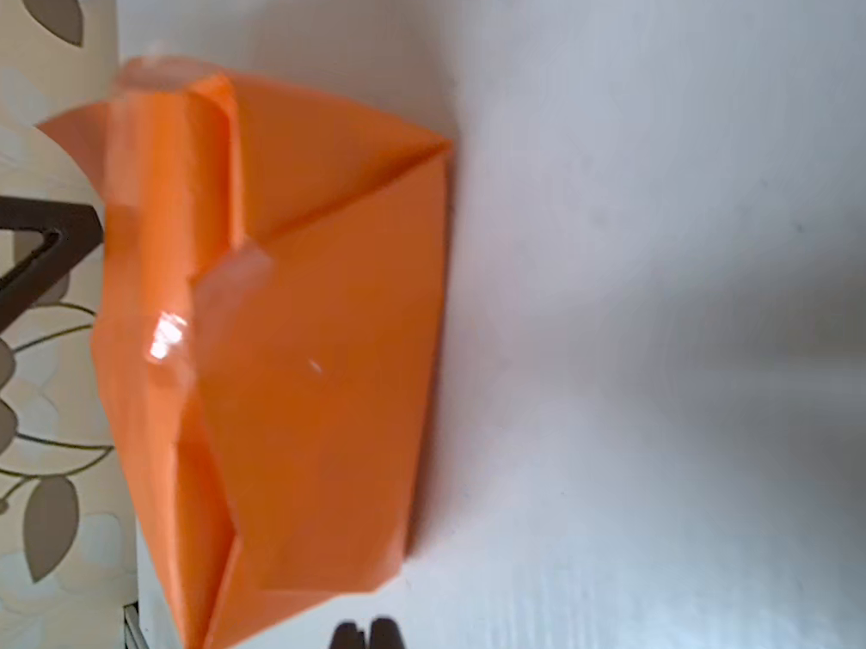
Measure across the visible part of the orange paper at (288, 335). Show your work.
Actual size ≈ 13.3 cm
Edges: (232, 73), (344, 592)
Apparent size = √((344 - 232)² + (592 - 73)²) = 531 px
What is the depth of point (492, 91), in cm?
15.3
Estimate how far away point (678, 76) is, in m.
0.11
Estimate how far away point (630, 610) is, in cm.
12.6
